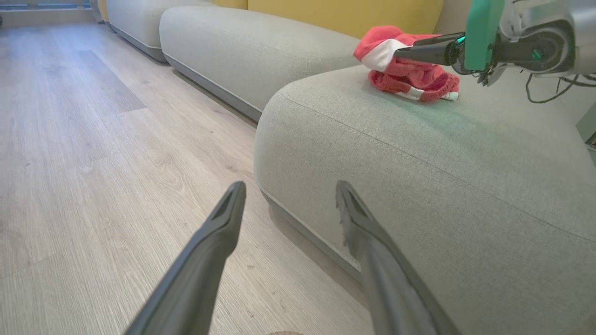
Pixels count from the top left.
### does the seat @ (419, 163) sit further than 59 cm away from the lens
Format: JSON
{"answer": false}

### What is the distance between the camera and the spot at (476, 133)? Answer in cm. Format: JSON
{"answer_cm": 32.8}

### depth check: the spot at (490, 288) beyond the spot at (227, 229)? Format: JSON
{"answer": true}

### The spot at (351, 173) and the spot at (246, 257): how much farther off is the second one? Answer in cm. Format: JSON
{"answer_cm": 17.2}

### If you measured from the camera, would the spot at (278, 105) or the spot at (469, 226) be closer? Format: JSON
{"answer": "spot at (469, 226)"}

